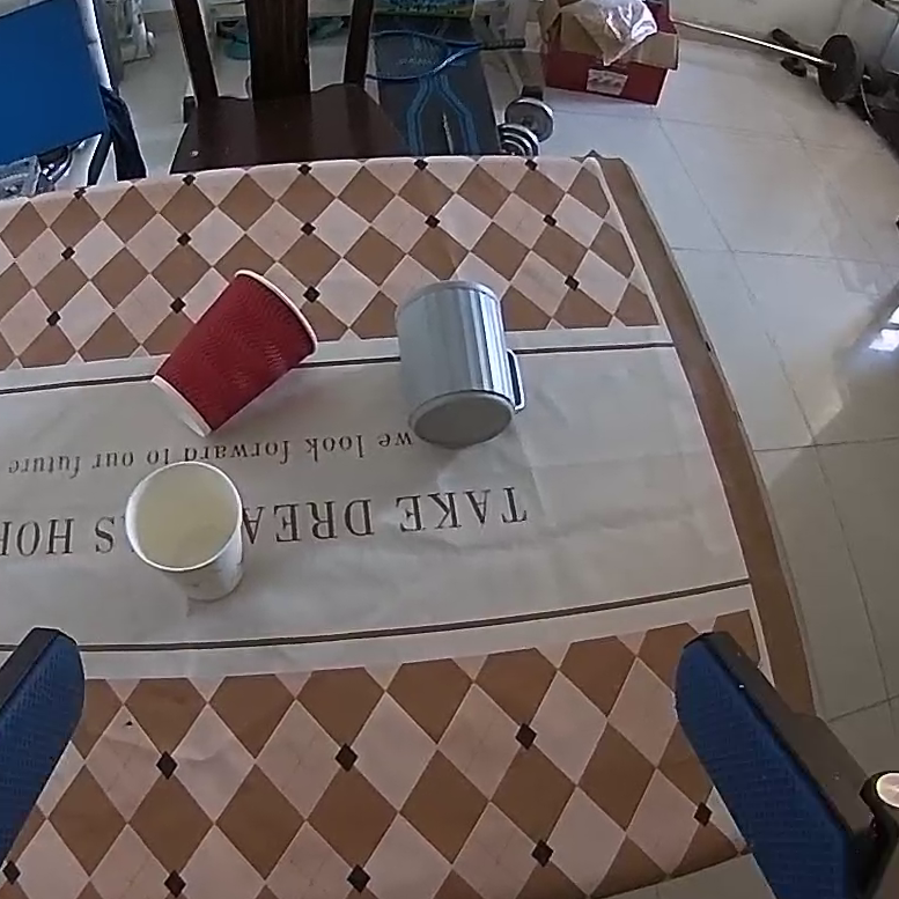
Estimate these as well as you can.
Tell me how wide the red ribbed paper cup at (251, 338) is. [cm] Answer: Approximately 7.6 centimetres.
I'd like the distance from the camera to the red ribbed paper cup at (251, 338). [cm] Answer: Approximately 53.4 centimetres.
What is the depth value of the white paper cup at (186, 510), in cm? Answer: Close to 45.6 centimetres.
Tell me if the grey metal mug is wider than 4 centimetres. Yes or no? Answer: Yes
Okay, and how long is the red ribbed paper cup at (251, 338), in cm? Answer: That's around 11.8 centimetres.
